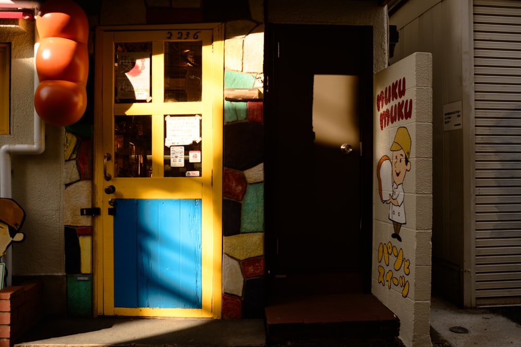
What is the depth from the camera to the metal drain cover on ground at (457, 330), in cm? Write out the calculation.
Opposite edges: (449, 330), (468, 330)
Real size across the line of sight: about 17.8 cm
Apparent size = 468 - 449 = 19 px
Focal length: about 380 px
Depth = focal length * real size / apparent size = 380 * 17.8 / 19 = 356.0 cm
